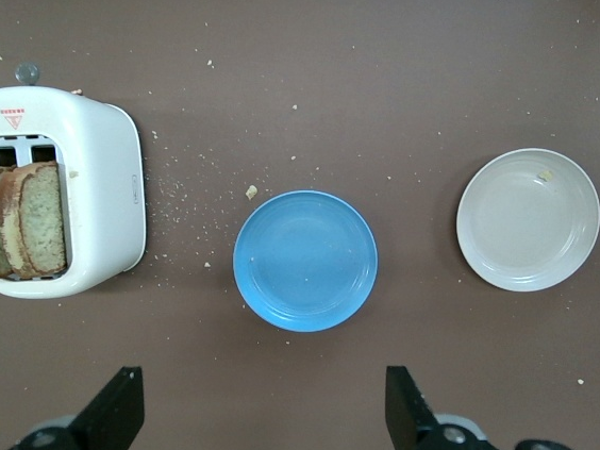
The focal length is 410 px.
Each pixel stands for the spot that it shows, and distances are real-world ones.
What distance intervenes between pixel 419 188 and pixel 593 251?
0.27 m

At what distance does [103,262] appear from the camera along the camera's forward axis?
45.3 cm

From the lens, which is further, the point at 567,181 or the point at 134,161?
the point at 567,181

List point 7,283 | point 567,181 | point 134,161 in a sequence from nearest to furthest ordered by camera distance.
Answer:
point 7,283
point 134,161
point 567,181

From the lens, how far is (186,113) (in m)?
0.56

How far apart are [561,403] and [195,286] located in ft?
1.88

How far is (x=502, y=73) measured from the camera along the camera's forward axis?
1.850ft

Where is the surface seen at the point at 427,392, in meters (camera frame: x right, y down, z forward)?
(0.190, 0.249, 0.619)

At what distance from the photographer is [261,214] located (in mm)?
564

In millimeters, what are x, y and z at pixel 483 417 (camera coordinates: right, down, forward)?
(276, 290, 625)

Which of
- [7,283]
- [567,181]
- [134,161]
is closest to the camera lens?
[7,283]

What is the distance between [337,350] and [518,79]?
458 mm

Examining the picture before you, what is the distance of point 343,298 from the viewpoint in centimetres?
58.8

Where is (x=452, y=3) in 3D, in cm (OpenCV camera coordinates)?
(20.6, -29.9, 55.2)

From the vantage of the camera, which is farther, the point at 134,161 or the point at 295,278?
the point at 295,278

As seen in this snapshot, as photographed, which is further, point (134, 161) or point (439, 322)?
point (439, 322)

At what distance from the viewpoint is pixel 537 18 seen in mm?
556

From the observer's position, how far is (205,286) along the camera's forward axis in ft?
1.95

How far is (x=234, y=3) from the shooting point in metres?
0.55

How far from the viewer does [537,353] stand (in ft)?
2.01

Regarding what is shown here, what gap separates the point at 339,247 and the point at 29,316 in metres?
0.47

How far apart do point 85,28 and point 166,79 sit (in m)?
0.13

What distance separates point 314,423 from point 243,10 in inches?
23.74
